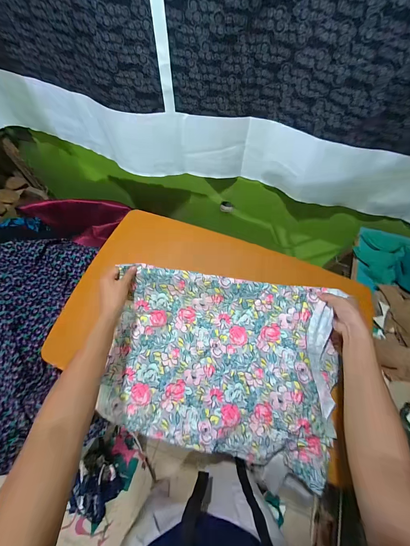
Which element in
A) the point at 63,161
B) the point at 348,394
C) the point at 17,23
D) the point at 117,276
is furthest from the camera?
the point at 63,161

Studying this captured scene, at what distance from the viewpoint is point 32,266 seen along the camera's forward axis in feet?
2.547

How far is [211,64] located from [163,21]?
0.131 metres

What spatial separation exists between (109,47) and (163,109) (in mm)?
176

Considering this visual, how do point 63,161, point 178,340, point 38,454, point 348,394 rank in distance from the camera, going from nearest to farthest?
point 38,454 < point 348,394 < point 178,340 < point 63,161

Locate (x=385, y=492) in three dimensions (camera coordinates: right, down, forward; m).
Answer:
(0.211, 0.256, 0.278)

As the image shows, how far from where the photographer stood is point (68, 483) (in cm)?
27.1

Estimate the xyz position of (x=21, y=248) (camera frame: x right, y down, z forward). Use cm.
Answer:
(-61.7, -8.1, 79.9)

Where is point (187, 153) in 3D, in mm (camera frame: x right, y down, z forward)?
(-61, -419, 833)

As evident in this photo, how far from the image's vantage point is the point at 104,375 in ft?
1.696

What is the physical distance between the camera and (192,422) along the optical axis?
500 millimetres

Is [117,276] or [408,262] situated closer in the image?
[117,276]

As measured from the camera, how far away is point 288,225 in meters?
1.161

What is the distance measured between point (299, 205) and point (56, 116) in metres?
1.043

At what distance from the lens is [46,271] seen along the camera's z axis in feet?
2.548

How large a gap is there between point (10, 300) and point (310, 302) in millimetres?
800

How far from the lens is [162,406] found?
511mm

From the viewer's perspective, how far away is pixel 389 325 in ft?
2.286

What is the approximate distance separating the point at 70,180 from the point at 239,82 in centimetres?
193.7

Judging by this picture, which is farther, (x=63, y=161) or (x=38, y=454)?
(x=63, y=161)

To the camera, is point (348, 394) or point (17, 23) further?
point (17, 23)

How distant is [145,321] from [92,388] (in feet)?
0.704

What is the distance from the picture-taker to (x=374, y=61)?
49.2 centimetres
